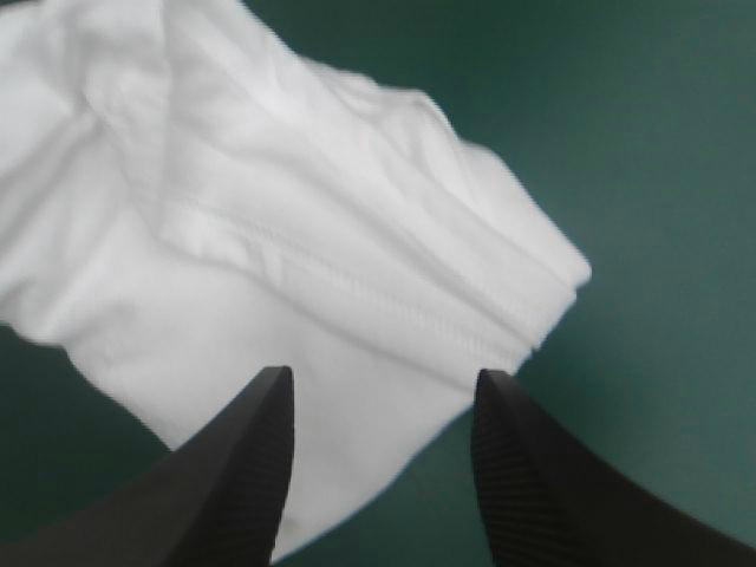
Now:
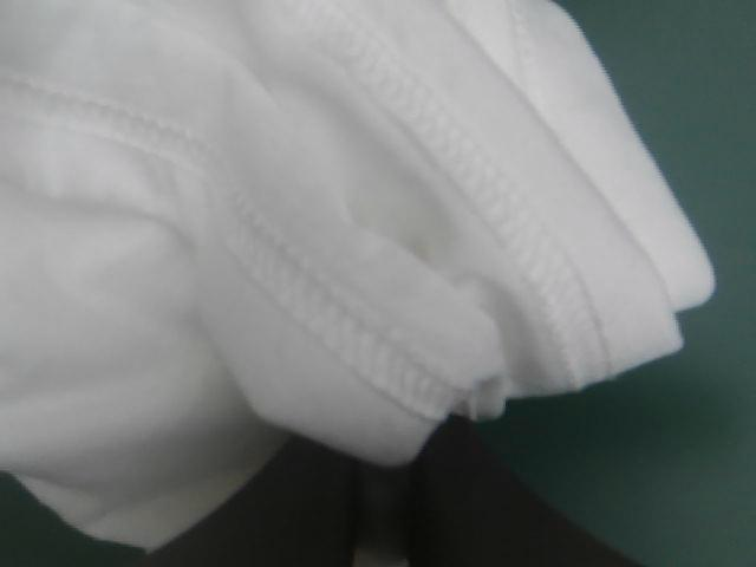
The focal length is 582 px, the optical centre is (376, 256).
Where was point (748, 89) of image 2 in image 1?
[675, 267]
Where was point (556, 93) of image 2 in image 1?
[566, 266]
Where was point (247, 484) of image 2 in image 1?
on the gripper
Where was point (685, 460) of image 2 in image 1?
[652, 487]
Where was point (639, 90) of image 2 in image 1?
[614, 264]
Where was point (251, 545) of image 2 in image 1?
on the gripper
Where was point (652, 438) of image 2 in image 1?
[631, 473]
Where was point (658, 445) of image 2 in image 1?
[635, 478]
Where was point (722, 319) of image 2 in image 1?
[669, 399]
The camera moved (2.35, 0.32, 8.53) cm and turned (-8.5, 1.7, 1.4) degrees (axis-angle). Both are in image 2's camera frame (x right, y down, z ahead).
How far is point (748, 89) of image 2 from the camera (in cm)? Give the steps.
Match in image 1: (675, 267)
Lens distortion: small
Without the rotation = (675, 267) rotated by (8.5, -1.7, -1.4) degrees = (655, 174)
Parallax in x = 655 - 748 = -93 px
Pixels from centre = 655 - 376 = 279 px
Depth = (focal length * move right - pixels from centre * move ahead) / parallax = (582 * 2.35 - 279 * 8.53) / (-93) = (1367.7 - 2379.87) / (-93) = -1012.17 / (-93) = 10.9 cm
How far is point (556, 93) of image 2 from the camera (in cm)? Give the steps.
Match in image 1: (566, 266)
Lens distortion: small
Without the rotation = (566, 266) rotated by (8.5, -1.7, -1.4) degrees = (548, 175)
Parallax in y = 175 - 93 = 82 px
Pixels from centre = 175 - 256 = -81 px
Depth = (focal length * move down - pixels from centre * move ahead) / parallax = (582 * 0.32 - (-81) * 8.53) / 82 = (186.24 - (-690.93)) / 82 = 877.17 / 82 = 10.7 cm
